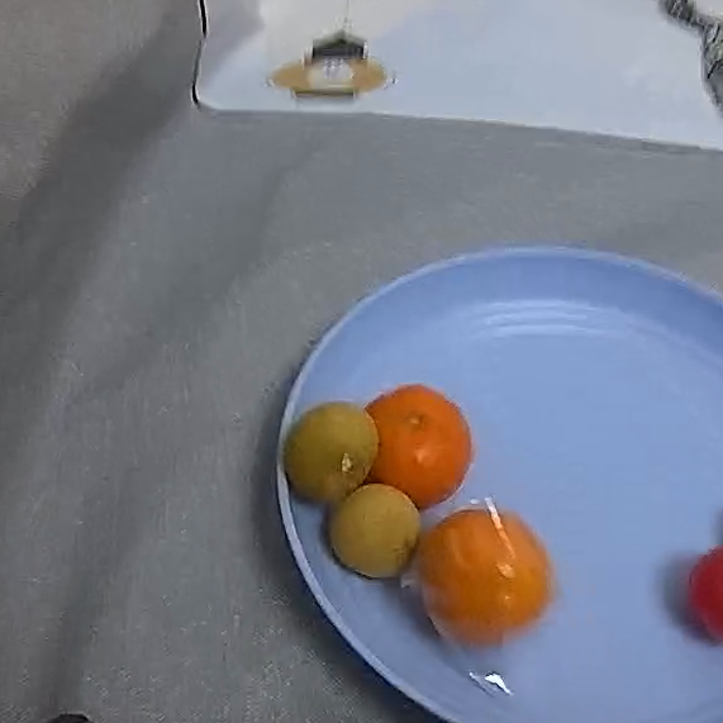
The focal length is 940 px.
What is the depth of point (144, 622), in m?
0.268
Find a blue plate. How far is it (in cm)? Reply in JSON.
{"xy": [631, 404], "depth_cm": 32.7}
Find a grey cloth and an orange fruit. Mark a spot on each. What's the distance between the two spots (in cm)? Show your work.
Grey cloth: at (12, 301), depth ≈ 26.3 cm
Orange fruit: at (427, 438), depth ≈ 28.3 cm
Difference in the image plane ≈ 13.3 cm
Depth difference = 28.3 - 26.3 = 2.0 cm
Straight-line distance = sqrt(difference in the image plane^2 + depth difference^2) = sqrt(13.3^2 + 2.0^2) = 13.4 cm
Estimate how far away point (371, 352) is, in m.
0.319
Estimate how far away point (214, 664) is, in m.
0.263
